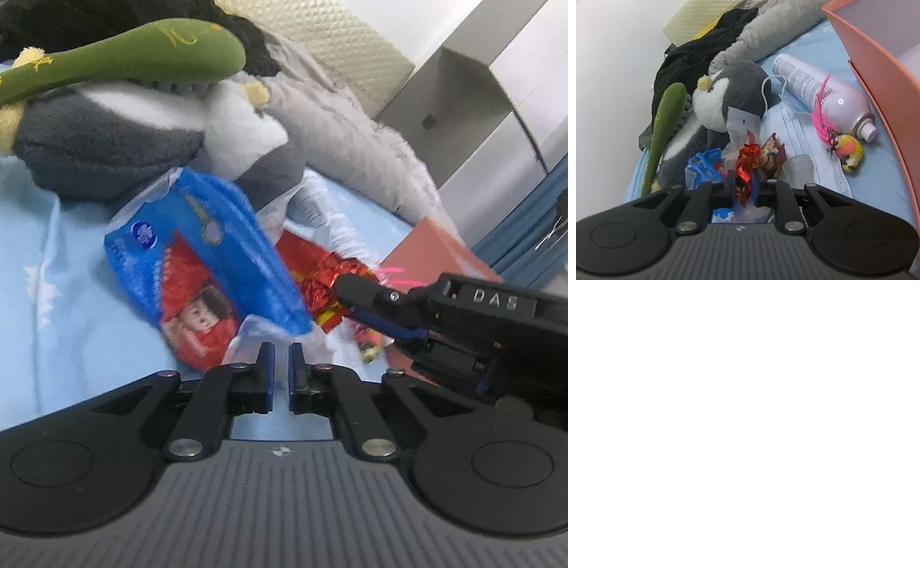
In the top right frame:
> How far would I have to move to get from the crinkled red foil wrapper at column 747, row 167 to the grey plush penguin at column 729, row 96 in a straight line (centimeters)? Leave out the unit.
16.5
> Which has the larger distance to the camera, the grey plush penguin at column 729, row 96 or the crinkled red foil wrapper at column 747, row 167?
grey plush penguin
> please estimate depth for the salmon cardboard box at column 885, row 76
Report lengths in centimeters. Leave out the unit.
8.5
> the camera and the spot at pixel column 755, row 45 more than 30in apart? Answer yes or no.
no
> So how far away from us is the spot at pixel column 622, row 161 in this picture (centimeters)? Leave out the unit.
134.9
